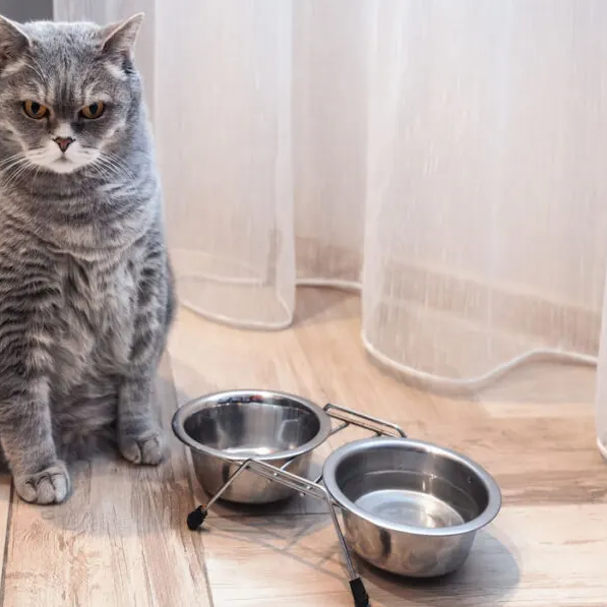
1. Of pixel column 263, row 269 and the gray cat at column 26, row 275, which is a longer way from the camera?
Pixel column 263, row 269
2. how far away is the stainless steel bowl at column 409, row 504 from the gray cat at column 26, row 275
Roughly is fine.
Approximately 33 cm
3. Tell me the depth offset from the stainless steel bowl at column 409, row 504 to pixel column 421, row 271. Roughly is fine.
Approximately 19 cm
4. Is pixel column 33, row 170 more than 270 cm from where the picture was taken?
No
5. Guess how far pixel column 477, row 210 is from the lens. Roughly is fine.
Approximately 126 cm
6. Compute the norm of the vector from pixel column 421, row 271 to pixel column 263, row 269. Roughly is fine.
Approximately 20 cm
